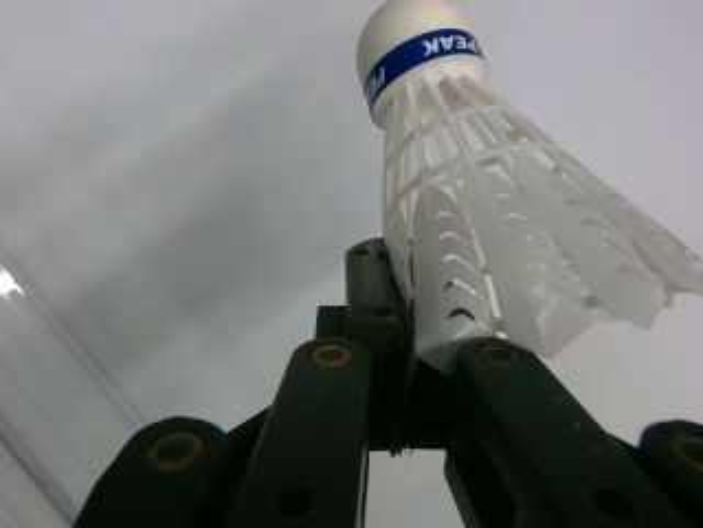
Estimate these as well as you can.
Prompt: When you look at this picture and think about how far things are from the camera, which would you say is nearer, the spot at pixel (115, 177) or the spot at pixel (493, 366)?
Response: the spot at pixel (493, 366)

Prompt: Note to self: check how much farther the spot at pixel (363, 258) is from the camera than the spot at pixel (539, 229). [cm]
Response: 2.1 cm

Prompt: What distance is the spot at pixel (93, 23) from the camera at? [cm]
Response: 20.2 cm

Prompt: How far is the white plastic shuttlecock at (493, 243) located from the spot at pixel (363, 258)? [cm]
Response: 3.2 cm

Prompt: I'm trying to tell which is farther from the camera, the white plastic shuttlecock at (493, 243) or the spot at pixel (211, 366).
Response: the spot at pixel (211, 366)

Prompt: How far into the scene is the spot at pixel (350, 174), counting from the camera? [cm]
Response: 21.6 cm

